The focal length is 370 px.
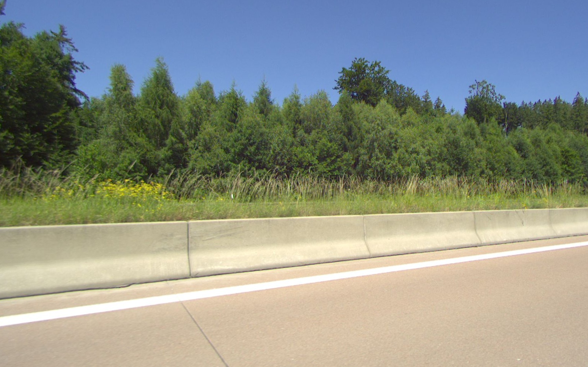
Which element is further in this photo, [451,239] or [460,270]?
[451,239]

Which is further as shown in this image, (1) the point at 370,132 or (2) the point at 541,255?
(1) the point at 370,132

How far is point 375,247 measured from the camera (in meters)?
7.57

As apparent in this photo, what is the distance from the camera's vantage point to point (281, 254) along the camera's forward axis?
6.57m

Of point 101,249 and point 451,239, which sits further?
point 451,239

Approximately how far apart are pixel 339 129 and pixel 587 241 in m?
40.7

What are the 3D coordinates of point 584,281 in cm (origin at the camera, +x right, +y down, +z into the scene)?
(457, 148, 575)

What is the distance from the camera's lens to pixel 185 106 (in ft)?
131

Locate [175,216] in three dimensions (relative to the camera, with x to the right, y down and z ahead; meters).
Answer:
(-1.90, 0.51, 6.12)

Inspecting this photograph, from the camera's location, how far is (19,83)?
33.6 m

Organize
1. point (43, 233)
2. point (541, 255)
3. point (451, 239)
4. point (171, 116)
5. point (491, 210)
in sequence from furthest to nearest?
point (171, 116) → point (491, 210) → point (451, 239) → point (541, 255) → point (43, 233)

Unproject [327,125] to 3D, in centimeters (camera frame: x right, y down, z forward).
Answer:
(409, -684, 4574)

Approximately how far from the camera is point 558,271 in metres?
6.23

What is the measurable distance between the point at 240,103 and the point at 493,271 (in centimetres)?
4064

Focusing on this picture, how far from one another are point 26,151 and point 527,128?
83.1m

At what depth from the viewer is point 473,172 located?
5406 cm

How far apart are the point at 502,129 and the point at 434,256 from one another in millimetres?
81023

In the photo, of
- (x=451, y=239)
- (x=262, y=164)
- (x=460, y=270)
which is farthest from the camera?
(x=262, y=164)

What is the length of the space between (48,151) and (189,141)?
12067mm

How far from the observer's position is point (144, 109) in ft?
125

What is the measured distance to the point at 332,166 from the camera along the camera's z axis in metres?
44.3

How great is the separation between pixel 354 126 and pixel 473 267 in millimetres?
43921

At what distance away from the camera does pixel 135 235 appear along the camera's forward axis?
5.57 meters
